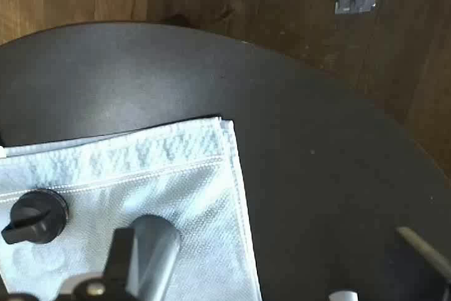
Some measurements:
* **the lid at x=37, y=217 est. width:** 7.3 centimetres
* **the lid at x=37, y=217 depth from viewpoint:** 57.8 centimetres
